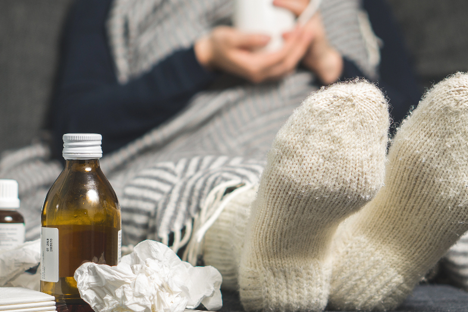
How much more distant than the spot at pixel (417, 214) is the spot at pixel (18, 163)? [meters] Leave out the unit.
0.528
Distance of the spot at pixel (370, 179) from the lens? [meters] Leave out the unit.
0.549
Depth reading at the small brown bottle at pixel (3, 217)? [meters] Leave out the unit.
0.669
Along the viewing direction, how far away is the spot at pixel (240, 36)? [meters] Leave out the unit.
0.969
